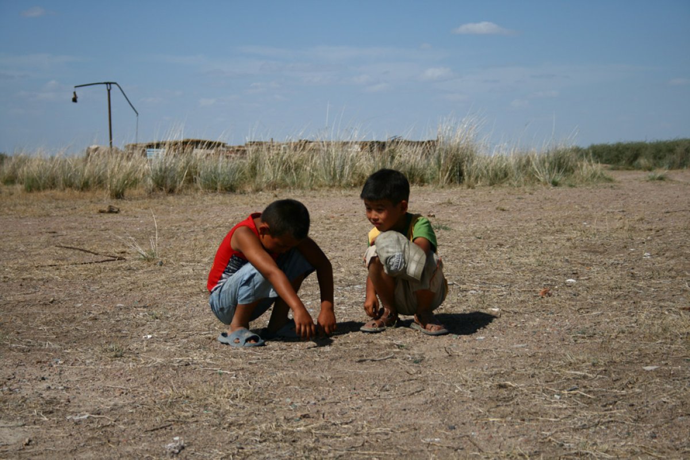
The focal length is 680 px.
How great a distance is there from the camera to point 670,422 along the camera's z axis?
2465mm

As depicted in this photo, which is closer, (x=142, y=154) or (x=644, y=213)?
(x=644, y=213)

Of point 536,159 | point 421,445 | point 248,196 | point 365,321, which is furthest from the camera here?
point 536,159

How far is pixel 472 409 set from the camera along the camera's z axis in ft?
8.73

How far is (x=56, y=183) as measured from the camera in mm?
12258

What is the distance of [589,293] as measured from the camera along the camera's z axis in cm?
452

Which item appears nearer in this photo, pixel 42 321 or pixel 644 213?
pixel 42 321

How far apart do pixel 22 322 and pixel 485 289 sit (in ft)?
9.93

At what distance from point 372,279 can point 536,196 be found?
755 centimetres

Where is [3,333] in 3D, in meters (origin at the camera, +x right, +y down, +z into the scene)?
(-1.93, 0.59, 3.82)

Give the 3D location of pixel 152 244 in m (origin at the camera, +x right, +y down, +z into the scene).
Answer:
(-1.74, 0.13, 6.11)

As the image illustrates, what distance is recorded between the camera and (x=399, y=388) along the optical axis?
2.92 metres

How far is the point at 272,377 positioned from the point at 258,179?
970cm

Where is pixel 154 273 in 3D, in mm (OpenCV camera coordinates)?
(-1556, 359, 5523)

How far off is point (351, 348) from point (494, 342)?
0.75 metres

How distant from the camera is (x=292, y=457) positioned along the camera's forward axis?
229cm

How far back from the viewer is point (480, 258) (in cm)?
585

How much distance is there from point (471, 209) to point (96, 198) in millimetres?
6226

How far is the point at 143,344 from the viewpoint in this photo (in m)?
3.67

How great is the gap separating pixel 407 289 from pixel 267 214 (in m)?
0.90

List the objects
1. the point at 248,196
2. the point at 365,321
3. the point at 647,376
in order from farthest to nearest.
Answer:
the point at 248,196 → the point at 365,321 → the point at 647,376

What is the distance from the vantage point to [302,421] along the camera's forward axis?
2.59m

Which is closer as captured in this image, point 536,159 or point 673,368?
point 673,368
